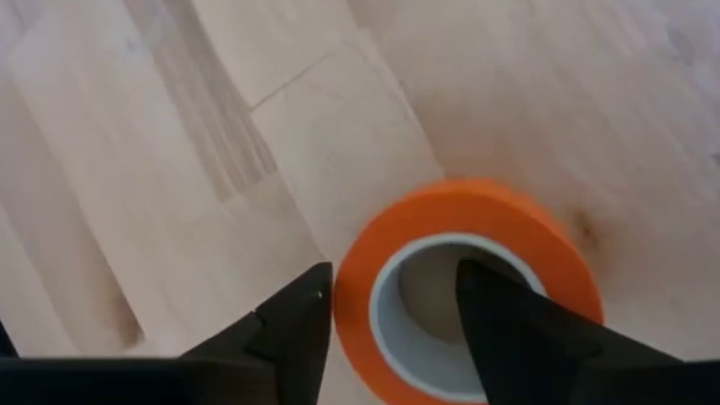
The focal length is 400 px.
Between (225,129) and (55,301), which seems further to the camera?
(55,301)

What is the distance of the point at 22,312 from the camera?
0.152m

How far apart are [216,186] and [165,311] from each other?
0.163ft

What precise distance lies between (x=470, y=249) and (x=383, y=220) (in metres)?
0.025

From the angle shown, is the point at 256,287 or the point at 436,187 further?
the point at 256,287

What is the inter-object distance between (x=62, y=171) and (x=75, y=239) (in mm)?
24

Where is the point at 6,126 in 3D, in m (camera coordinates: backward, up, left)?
(-0.135, 0.027, 0.124)

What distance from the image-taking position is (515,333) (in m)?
0.074

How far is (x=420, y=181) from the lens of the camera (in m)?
0.098

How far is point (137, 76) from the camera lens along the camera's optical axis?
0.116m

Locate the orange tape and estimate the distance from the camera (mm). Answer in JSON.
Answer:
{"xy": [358, 287], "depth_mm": 89}

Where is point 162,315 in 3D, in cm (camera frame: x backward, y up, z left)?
(-13.1, -3.8, 6.7)

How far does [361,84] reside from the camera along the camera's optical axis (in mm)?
98

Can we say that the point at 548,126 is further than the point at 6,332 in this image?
No

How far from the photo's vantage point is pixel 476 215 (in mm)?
79

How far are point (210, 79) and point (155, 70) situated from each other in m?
0.019

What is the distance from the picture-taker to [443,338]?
0.100 metres

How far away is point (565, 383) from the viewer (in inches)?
2.36
